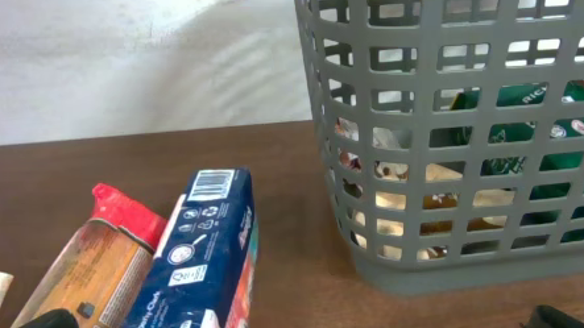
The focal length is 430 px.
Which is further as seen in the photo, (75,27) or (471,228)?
(75,27)

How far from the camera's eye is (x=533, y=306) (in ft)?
0.972

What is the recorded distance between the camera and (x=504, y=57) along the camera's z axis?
20.2 centimetres

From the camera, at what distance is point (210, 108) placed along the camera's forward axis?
0.613 m

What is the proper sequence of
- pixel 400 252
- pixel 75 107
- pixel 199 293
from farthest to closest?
1. pixel 75 107
2. pixel 400 252
3. pixel 199 293

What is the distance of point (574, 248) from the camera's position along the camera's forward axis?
29.4 centimetres

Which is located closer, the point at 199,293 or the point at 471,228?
the point at 199,293

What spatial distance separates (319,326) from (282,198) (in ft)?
0.568

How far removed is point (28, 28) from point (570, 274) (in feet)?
2.106

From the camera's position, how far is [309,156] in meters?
0.529

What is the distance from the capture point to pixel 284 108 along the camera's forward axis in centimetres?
61.8

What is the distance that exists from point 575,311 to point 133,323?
0.293 meters

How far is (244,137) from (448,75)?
16.03 inches

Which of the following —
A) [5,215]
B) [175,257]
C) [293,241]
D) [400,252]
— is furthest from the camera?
[5,215]

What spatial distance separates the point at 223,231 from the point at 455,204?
0.152 metres

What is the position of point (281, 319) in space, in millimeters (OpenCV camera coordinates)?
(-7, 114, 309)

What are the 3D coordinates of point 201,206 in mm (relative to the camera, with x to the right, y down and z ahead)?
(-66, 31, 316)

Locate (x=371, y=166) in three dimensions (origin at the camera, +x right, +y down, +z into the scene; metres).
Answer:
(0.047, 0.002, 0.253)

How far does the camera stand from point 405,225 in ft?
0.891

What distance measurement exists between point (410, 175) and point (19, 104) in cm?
56.7

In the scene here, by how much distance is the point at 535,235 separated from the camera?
282mm

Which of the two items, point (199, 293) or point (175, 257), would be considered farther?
point (175, 257)

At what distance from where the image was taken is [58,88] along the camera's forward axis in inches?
23.19
